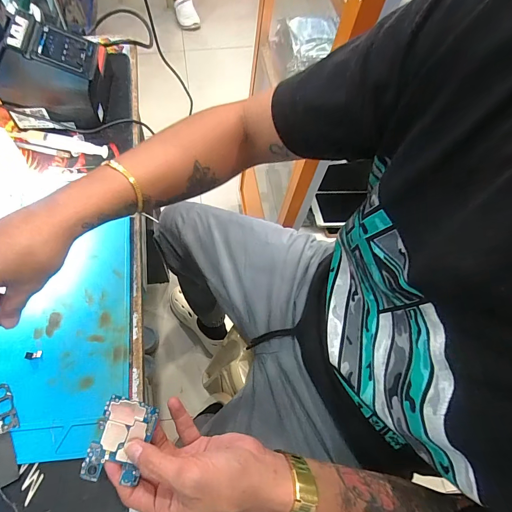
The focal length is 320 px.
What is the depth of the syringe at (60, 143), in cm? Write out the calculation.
Opposite edges: (11, 135), (109, 152)
Physical size ≈ 14.2 cm
Size in the image = √((109 - 11)² + (152 - 135)²) = 99 px
Depth = focal length × physical size / size in the image = 320 × 14.2 / 99 = 45.9 cm
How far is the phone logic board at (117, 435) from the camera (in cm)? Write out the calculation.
Opposite edges: (121, 396), (93, 482)
Physical size ≈ 7.7 cm
Size in the image = √((121 - 93)² + (482 - 396)²) = 90 px
Depth = focal length × physical size / size in the image = 320 × 7.7 / 90 = 27.4 cm
